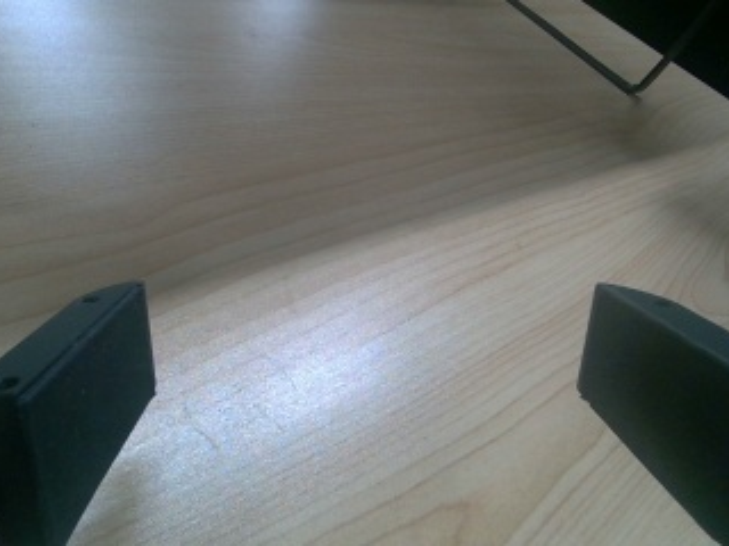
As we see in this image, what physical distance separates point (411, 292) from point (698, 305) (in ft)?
0.366

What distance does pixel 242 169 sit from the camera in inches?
5.73

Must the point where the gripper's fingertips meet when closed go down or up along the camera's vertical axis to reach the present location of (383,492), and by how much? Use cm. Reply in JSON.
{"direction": "down", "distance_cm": 3.5}

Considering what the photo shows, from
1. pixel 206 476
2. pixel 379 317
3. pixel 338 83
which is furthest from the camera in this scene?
pixel 338 83

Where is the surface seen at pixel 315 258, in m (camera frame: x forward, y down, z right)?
(0.131, -0.004, -0.013)

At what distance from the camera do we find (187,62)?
0.571 feet

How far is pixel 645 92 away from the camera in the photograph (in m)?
0.323

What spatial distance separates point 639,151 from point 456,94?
10.0cm

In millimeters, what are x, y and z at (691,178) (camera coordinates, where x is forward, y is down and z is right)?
(255, -46, 160)

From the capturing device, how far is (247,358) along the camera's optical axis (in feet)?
0.345

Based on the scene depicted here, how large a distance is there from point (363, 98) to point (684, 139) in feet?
0.658

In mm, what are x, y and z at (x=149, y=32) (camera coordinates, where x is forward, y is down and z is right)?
(179, -90, -81)

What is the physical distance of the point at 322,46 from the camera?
0.715ft

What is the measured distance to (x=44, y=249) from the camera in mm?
105

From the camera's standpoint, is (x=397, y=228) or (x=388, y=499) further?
(x=397, y=228)

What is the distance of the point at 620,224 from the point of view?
200 mm

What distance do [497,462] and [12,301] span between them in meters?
0.108

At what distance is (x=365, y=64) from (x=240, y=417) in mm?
174

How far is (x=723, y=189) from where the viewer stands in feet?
0.848

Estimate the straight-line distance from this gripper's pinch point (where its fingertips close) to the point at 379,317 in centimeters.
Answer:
1.3

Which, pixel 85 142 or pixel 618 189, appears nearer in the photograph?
pixel 85 142

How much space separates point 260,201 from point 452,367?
6.9 cm

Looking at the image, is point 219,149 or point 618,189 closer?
point 219,149

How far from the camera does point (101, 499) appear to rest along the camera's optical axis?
7.8 centimetres

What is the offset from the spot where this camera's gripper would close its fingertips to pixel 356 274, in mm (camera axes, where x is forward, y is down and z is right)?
(19, -7, -2)

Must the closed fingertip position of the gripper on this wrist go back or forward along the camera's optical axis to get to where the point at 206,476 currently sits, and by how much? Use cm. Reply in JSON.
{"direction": "back", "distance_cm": 2.7}

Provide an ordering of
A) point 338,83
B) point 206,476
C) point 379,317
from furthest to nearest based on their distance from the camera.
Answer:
point 338,83 > point 379,317 > point 206,476
